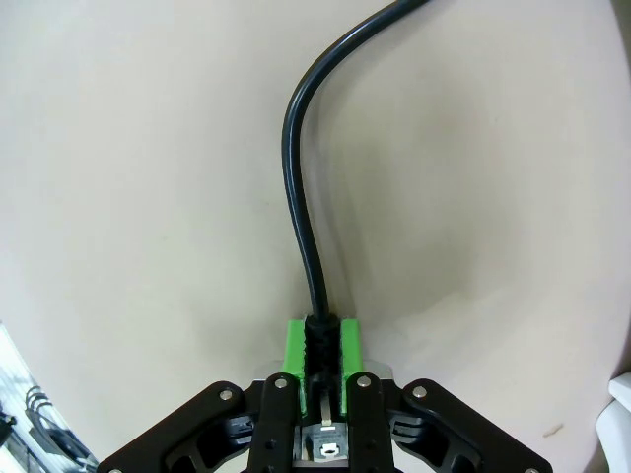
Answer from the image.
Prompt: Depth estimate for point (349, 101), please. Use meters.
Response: About 0.124 m

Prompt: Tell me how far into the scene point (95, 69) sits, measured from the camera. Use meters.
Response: About 0.123 m

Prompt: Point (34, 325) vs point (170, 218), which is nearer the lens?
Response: Point (170, 218)

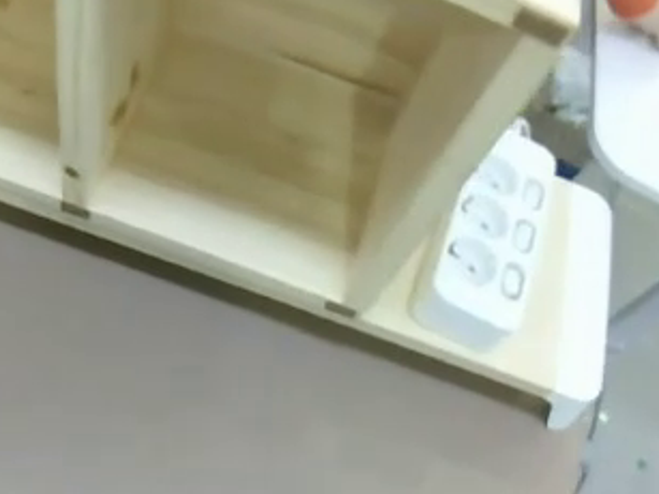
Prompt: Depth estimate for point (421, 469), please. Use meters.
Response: About 0.546 m

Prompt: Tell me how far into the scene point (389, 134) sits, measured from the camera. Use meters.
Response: About 0.593 m

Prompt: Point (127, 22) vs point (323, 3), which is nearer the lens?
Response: Point (127, 22)

